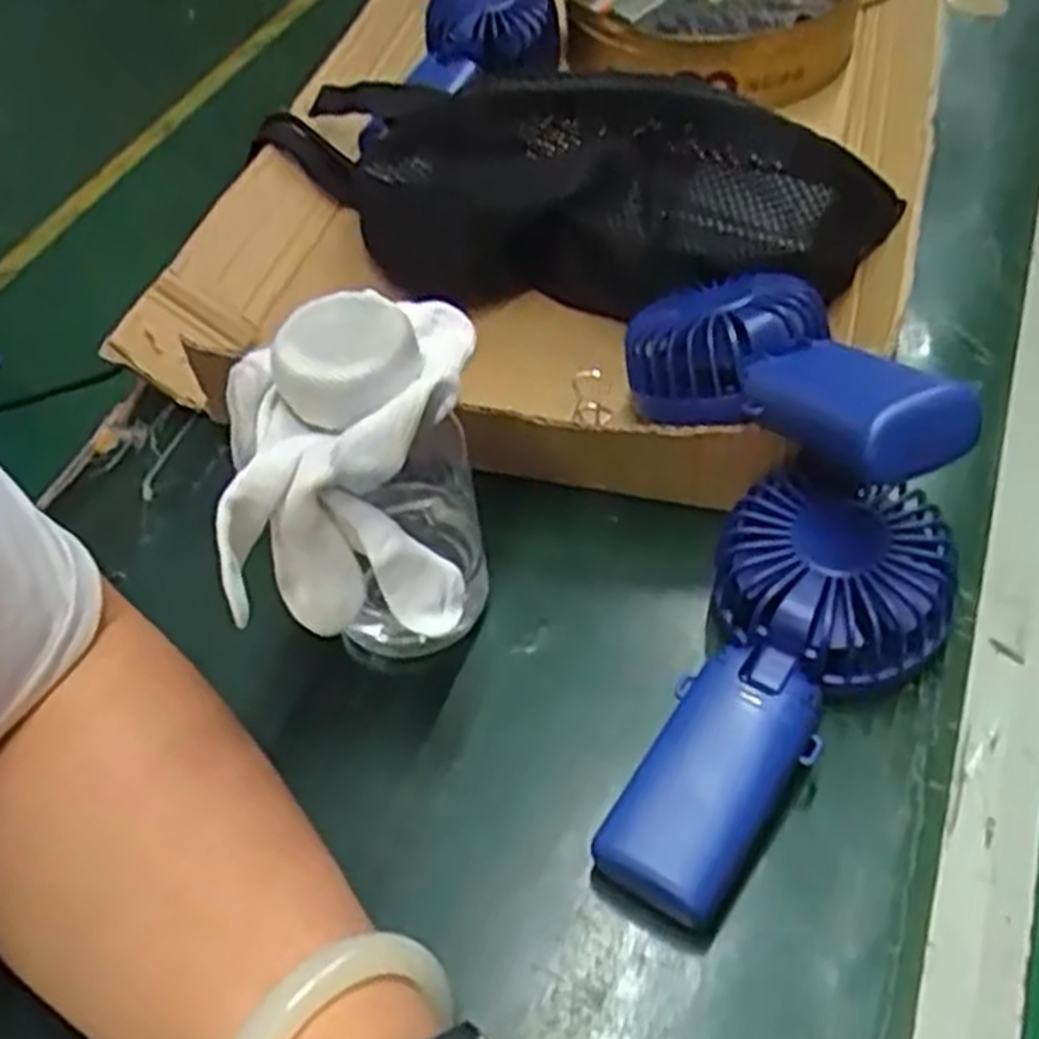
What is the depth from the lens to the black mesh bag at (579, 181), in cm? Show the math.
Edge pixels: (332, 198), (900, 198)
True span across the line of sight ≈ 29.2 cm
Span in the image = 900 - 332 = 568 px
Focal length ≈ 1010 px
Distance from the camera = focal length × true span / span in the image = 1010 × 29.2 / 568 = 51.9 cm
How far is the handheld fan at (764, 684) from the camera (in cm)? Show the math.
Edge pixels: (876, 484), (689, 929)
True span across the line of sight ≈ 17.2 cm
Span in the image = √((876 - 689)² + (929 - 484)²) = 483 px
Distance from the camera = focal length × true span / span in the image = 1010 × 17.2 / 483 = 36.0 cm
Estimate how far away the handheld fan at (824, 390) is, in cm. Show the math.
Edge pixels: (627, 325), (981, 424)
True span across the line of sight ≈ 14.2 cm
Span in the image = √((981 - 627)² + (424 - 325)²) = 368 px
Distance from the camera = focal length × true span / span in the image = 1010 × 14.2 / 368 = 39.0 cm
